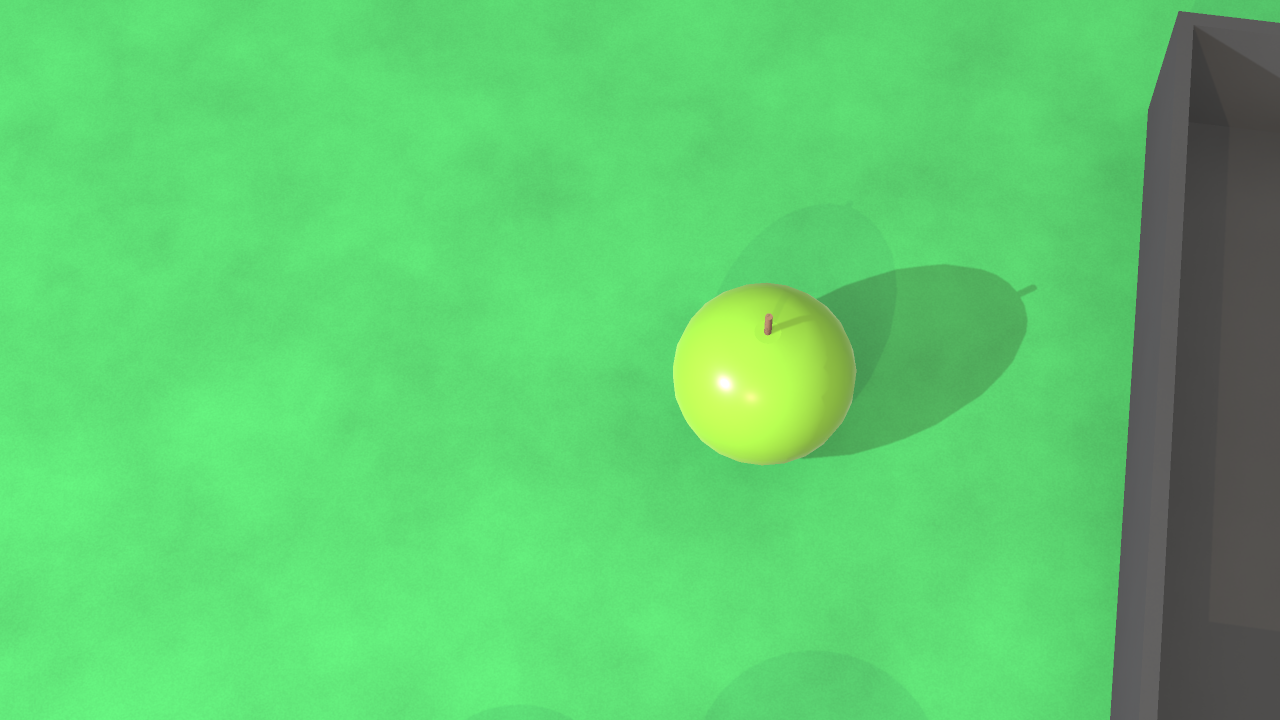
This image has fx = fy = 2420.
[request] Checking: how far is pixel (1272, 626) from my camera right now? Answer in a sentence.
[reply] Its depth is about 806 millimetres.
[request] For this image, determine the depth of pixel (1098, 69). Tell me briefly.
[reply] Roughly 921 millimetres from the viewpoint.
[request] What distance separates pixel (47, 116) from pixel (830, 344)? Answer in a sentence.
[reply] My estimate is 319 millimetres.
